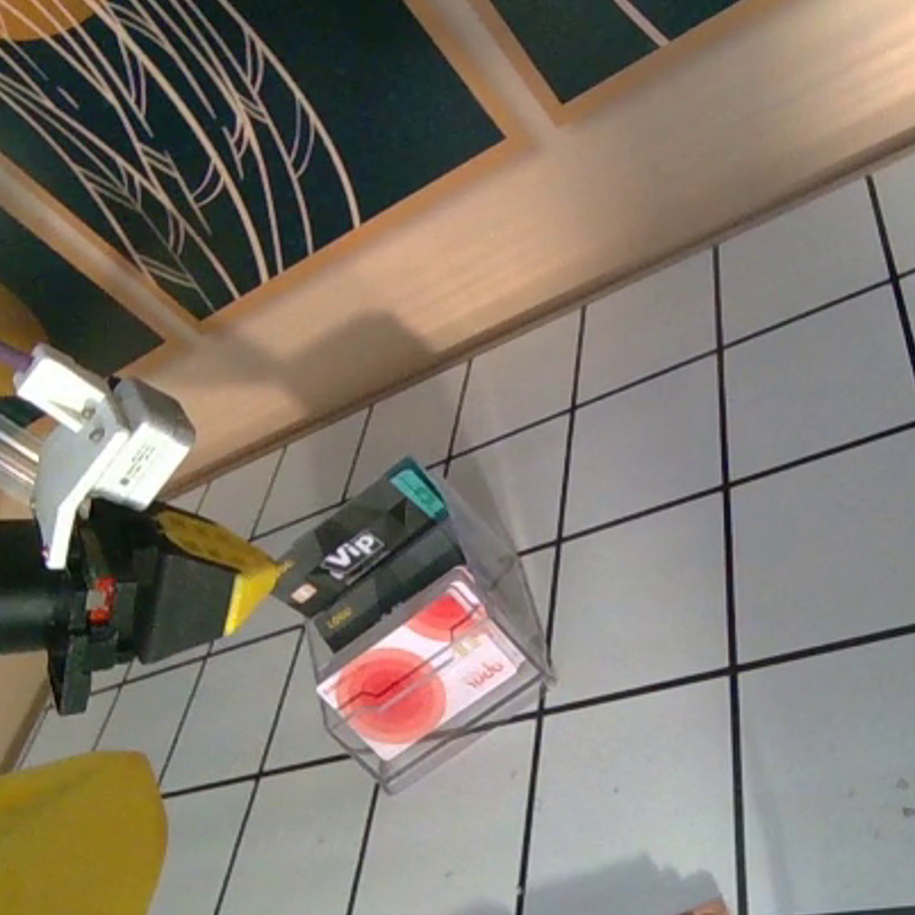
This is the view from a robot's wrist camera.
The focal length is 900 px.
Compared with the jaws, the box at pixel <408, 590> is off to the left.
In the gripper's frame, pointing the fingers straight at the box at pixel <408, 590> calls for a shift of 9 cm left and 18 cm down.
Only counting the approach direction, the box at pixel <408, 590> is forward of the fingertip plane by 31 cm.
